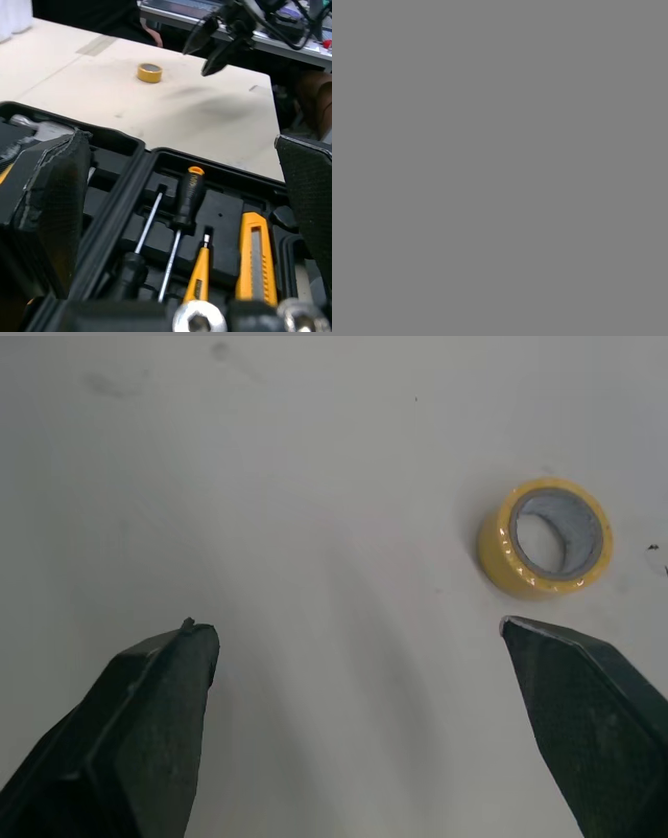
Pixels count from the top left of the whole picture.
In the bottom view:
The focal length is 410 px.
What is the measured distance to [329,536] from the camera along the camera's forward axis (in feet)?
0.50

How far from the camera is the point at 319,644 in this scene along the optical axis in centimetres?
14.1

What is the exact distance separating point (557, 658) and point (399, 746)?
0.07 meters

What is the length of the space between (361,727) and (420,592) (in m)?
0.05

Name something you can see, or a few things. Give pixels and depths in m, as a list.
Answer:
- roll [546,537]: 0.160 m

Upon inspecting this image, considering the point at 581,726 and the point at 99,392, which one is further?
the point at 99,392

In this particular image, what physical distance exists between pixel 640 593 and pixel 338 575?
119mm

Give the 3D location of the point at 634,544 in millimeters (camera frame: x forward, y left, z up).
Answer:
(162, -121, 18)

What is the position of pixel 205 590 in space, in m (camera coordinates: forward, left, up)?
(0.141, 0.045, 0.000)

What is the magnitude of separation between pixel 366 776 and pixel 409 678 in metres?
0.03

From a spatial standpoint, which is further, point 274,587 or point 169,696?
point 274,587

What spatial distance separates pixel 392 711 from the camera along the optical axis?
0.449 ft

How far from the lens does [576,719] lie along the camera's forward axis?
71 mm

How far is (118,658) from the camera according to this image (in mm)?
69

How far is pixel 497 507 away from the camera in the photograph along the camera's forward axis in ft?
0.53

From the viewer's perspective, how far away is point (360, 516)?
155 mm

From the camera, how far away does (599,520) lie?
0.15 metres
